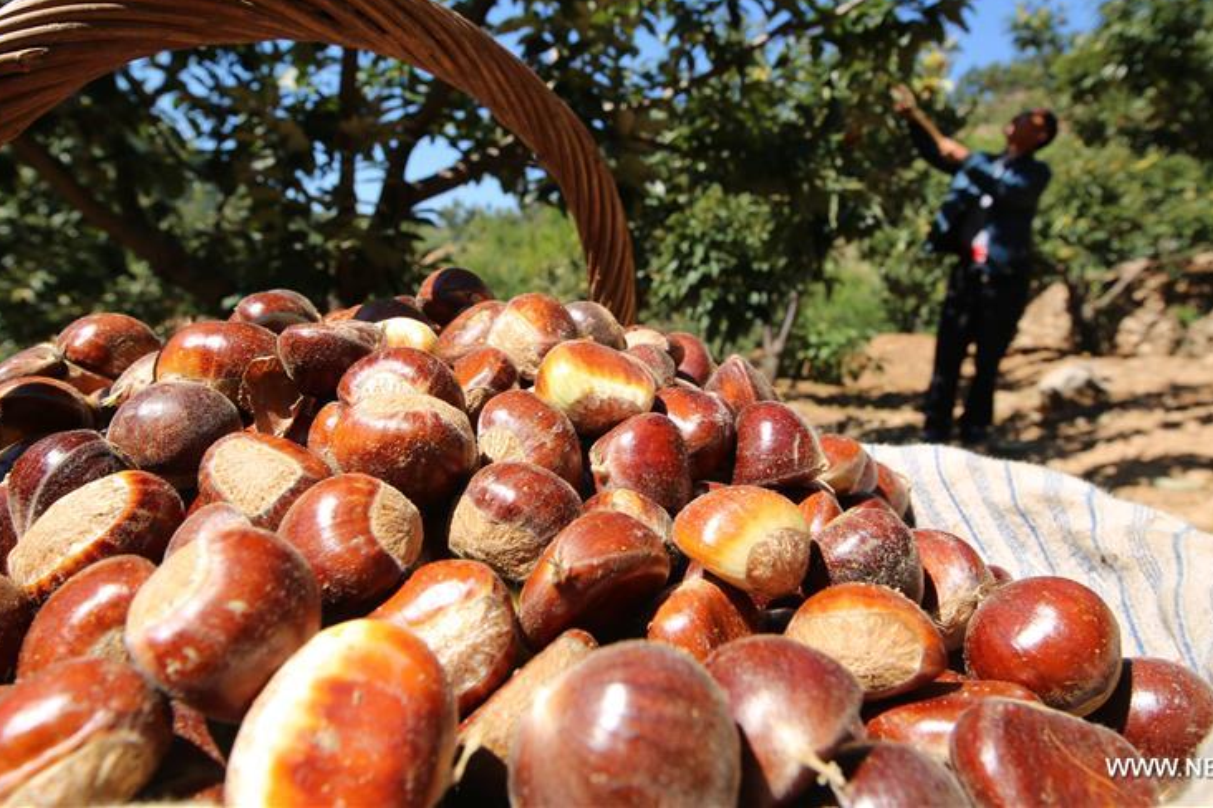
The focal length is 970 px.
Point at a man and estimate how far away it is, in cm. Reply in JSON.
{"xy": [981, 259], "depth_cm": 483.8}
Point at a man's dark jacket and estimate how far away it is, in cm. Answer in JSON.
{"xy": [991, 217], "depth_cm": 484.1}
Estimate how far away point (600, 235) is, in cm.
232.4
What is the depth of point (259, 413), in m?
1.94
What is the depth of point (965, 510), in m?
2.17
